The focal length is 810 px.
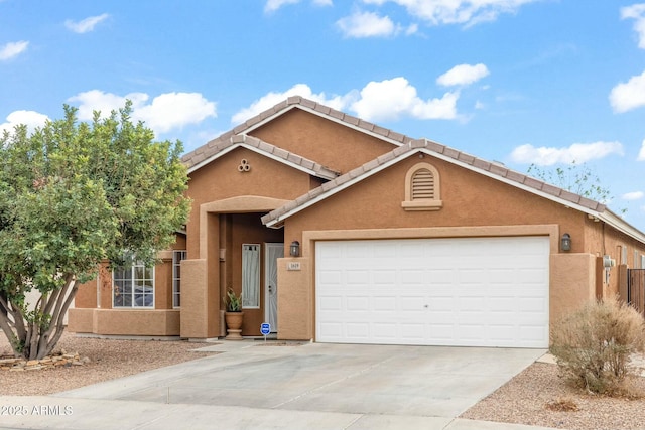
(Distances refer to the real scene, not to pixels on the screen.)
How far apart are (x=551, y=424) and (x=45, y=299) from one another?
10.5 m

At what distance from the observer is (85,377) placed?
45.9 ft

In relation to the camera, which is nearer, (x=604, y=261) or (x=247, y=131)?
(x=604, y=261)

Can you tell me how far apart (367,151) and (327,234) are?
3.65 m

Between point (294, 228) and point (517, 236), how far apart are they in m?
4.89

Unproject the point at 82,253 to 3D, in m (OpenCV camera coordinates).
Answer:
(-4.19, 0.67, 14.19)

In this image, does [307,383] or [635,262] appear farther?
[635,262]

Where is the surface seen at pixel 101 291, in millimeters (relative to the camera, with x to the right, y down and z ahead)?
(-5693, 1971, 20938)

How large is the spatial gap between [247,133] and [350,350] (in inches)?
304

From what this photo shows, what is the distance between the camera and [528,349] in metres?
16.2

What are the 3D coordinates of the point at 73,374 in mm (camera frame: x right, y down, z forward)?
(-4424, 2824, 14430)

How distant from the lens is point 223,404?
11.0m

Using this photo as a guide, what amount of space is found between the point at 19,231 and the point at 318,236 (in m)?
6.40

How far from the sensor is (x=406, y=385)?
12.2 metres

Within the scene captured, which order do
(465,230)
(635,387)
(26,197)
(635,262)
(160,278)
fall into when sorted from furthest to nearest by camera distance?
(635,262) > (160,278) > (465,230) > (26,197) > (635,387)

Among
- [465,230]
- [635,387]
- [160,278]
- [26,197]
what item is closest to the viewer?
[635,387]

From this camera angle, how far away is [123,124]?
51.6 ft

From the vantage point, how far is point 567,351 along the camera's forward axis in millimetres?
11242

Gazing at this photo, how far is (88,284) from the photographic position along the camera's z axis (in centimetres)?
2130

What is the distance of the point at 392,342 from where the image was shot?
17.4 m

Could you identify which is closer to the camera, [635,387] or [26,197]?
[635,387]

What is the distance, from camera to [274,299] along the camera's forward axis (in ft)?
66.9

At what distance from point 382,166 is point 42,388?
8.11m
